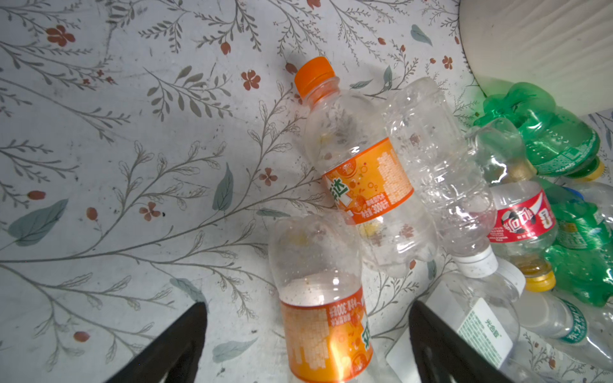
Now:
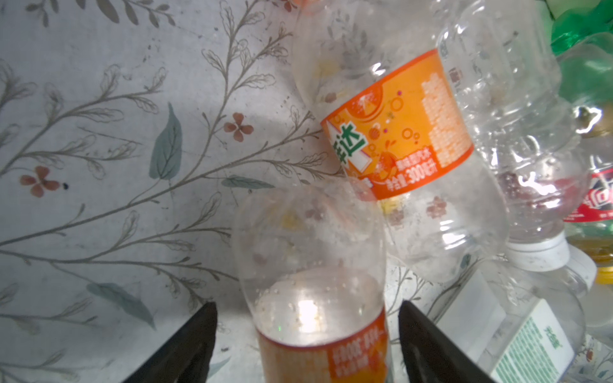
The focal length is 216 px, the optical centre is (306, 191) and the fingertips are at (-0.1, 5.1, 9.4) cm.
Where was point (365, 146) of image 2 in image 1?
[348, 191]
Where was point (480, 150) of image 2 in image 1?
[424, 192]
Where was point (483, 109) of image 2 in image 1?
[422, 168]
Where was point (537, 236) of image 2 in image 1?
[473, 251]
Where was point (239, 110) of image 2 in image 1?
[269, 166]
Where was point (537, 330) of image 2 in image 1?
[479, 322]
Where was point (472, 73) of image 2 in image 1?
[412, 148]
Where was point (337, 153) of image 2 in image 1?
[332, 194]
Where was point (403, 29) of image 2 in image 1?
[366, 128]
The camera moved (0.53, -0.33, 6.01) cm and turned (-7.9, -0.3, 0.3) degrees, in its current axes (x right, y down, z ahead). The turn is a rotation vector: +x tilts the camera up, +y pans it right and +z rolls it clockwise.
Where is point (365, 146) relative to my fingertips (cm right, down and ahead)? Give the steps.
Same point in image 1: (348, 191)
Lens distortion: small, but non-square pixels can throw off triangulation
Estimated depth ≈ 8.8 cm
Right of the camera = (x − centre x) × depth ÷ focal length = (365 − 306) × 8.8 ÷ 216 = 2.4 cm
Down from the camera = (y − centre y) × depth ÷ focal length = (146 − 191) × 8.8 ÷ 216 = -1.8 cm
Offset = (right, down, depth) − fingertips = (2.4, -1.8, 8.8) − (-0.1, 5.1, 9.4) = (2.5, -6.9, -0.6) cm
If I closed now, would that point be between the fingertips? no
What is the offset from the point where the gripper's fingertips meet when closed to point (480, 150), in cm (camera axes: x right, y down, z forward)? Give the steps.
Same point in image 1: (424, 192)
Lens distortion: small
Without the rotation = (424, 192) rotated by (7.9, 0.3, -0.3) degrees = (426, 161)
Shift in x = 426 − 480 = -54 px
Pixels from centre = 426 − 306 = 120 px
Depth = (focal length × move right − pixels from centre × move ahead) ÷ shift = (216 × 0.53 − 120 × 6.01) ÷ (-54) = (114.48 − 721.2) ÷ (-54) = -606.72 ÷ (-54) = 11.2 cm
Right of the camera = (x − centre x) × depth ÷ focal length = (480 − 306) × 11.2 ÷ 216 = 9.0 cm
Down from the camera = (y − centre y) × depth ÷ focal length = (150 − 191) × 11.2 ÷ 216 = -2.1 cm
Offset = (right, down, depth) − fingertips = (9.0, -2.1, 11.2) − (-0.1, 5.1, 9.4) = (9.1, -7.2, 1.8) cm
If I closed now, would that point be between the fingertips? no
